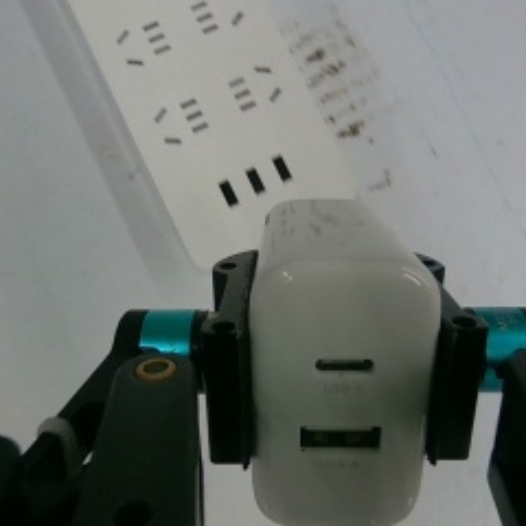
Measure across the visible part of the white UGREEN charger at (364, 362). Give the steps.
Actual size ≈ 2.9 cm
Edges: (253, 362), (432, 362)
Size in pixels = 432 − 253 = 179 px
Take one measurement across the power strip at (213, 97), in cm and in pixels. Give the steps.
Actual size ≈ 8.4 cm
Edges: (134, 136), (291, 60)
Size in pixels = √((291 − 134)² + (136 − 60)²) = 174 px
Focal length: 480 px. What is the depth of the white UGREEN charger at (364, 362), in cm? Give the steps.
Distance from the camera = focal length × actual size ÷ size in pixels = 480 × 2.9 ÷ 179 = 7.8 cm
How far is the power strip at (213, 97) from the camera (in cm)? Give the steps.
Distance from the camera = focal length × actual size ÷ size in pixels = 480 × 8.4 ÷ 174 = 23.2 cm
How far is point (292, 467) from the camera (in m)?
0.083
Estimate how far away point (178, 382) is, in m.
0.067
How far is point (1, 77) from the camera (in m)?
0.248
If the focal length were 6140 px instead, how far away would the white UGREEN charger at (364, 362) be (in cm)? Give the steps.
Distance from the camera = focal length × actual size ÷ size in pixels = 6140 × 2.9 ÷ 179 = 99.5 cm
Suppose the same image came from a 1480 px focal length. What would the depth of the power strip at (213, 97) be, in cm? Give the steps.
Distance from the camera = focal length × actual size ÷ size in pixels = 1480 × 8.4 ÷ 174 = 71.4 cm
